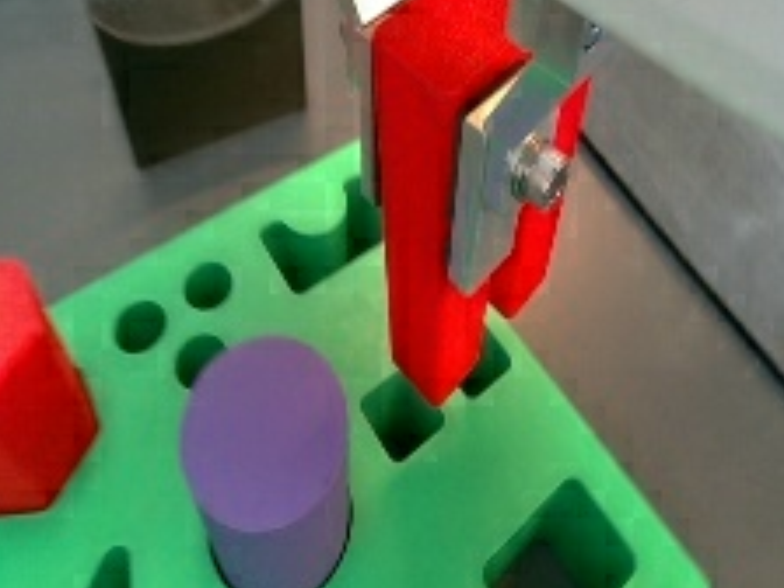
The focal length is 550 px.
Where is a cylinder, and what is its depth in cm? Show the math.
Location: (264, 428)
Edge pixels: (187, 475), (344, 469)
Span in pixels = √((344 − 187)² + (475 − 469)²) = 157 px
Real span ≈ 4.4 cm
Depth = focal length × real span / span in pixels = 550 × 4.4 / 157 = 15.4 cm
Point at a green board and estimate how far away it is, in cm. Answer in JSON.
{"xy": [453, 505], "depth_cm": 20.9}
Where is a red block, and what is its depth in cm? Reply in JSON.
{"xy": [29, 421], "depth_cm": 17.9}
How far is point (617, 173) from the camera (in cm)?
37.1
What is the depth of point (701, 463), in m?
0.280
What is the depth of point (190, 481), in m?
0.154
